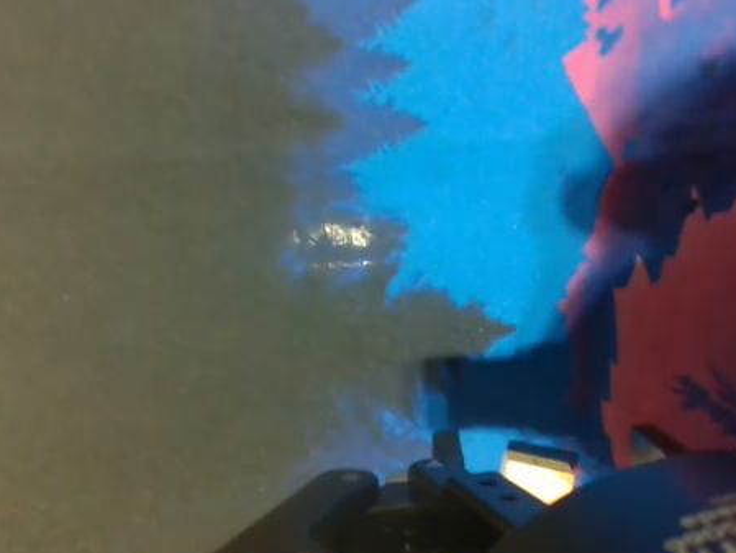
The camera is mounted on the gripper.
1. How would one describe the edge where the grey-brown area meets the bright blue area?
The edge is jagged and spiky, resembling the outlines of conifer trees.
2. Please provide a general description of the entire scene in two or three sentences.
The photo shows a surface with a large dull grey-brown area on the left, a bright blue area in the middle and pink and red areas on the right, with jagged edges between them. Dark gripper parts extend into view at the bottom, near a small, brightly lit, pale yellow object. Dark shadows fall across the blue and red areas, and the picture is somewhat blurry.
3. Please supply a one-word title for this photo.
Silhouettes
4. Measure the straight-line distance from the point seen at (428, 187) to pixel (328, 434). (in mm)
107
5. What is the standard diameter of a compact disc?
A standard compact disc has a diameter of 120 millimetres.
6. what is distance of pixel (81, 192) to the camera
(in mm)
305
7. From where this photo was taken, how far away is pixel (413, 330)? (in mm)
297
